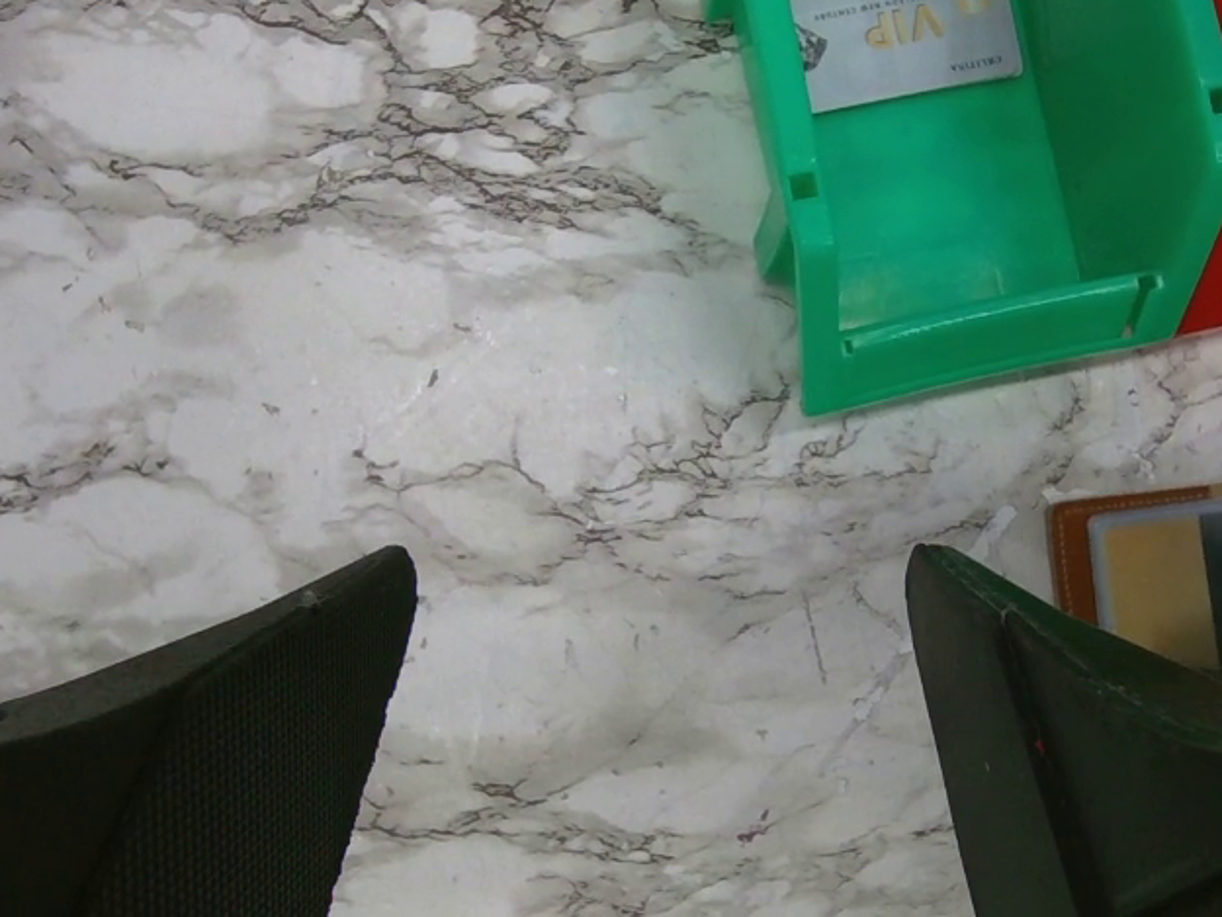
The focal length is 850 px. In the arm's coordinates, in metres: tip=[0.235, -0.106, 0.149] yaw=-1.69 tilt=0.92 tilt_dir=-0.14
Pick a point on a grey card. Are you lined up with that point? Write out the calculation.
Grey card: pixel (898, 36)
Spot straight below the gripper: (664, 532)
Gap right in the image ≈ 0.080 m
Gap up in the image ≈ 0.168 m
Image right, in the arm's axes = (cos(yaw), sin(yaw)) = (cos(-1.69), sin(-1.69)) = (-0.119, -0.993)
Image up, in the arm's axes = (-sin(yaw), cos(yaw)) = (0.993, -0.119)
Move = gap right × image right + gap up × image up = 0.080 × (-0.119, -0.993) + 0.168 × (0.993, -0.119) = (0.157, -0.099) m
New position = tip + move = (0.235, -0.106) + (0.157, -0.099) = (0.392, -0.205) m
Length of the move = √(0.157² + (-0.099)²) = 0.186 m
Lined up (within 0.02 m)? 0.186 ≥ 0.02, so no
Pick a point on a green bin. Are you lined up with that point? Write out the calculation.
Green bin: pixel (996, 212)
Spot straight below the gripper: (664, 532)
Gap right in the image ≈ 0.115 m
Gap up in the image ≈ 0.109 m
Image right, in the arm's axes = (cos(yaw), sin(yaw)) = (cos(-1.69), sin(-1.69)) = (-0.119, -0.993)
Image up, in the arm's axes = (-sin(yaw), cos(yaw)) = (0.993, -0.119)
Move = gap right × image right + gap up × image up = 0.115 × (-0.119, -0.993) + 0.109 × (0.993, -0.119) = (0.095, -0.127) m
New position = tip + move = (0.235, -0.106) + (0.095, -0.127) = (0.330, -0.233) m
Length of the move = √(0.095² + (-0.127)²) = 0.159 m
Lined up (within 0.02 m)? 0.159 ≥ 0.02, so no
